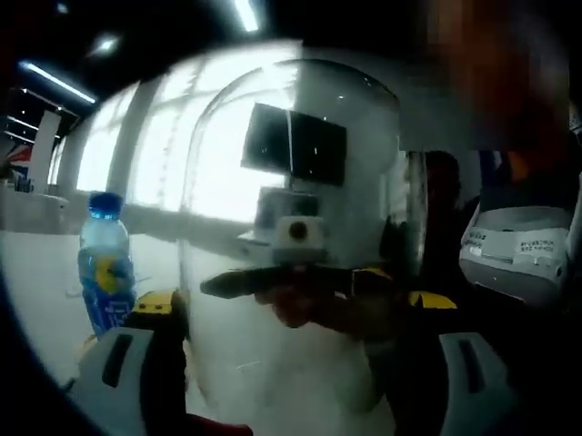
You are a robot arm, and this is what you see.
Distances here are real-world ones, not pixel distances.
the spot at pixel (198, 66) → the spot at pixel (217, 68) length: 34 centimetres
the spot at pixel (217, 68) observed depth: 154 centimetres
d(the spot at pixel (401, 84), the spot at pixel (274, 50)): 131 centimetres
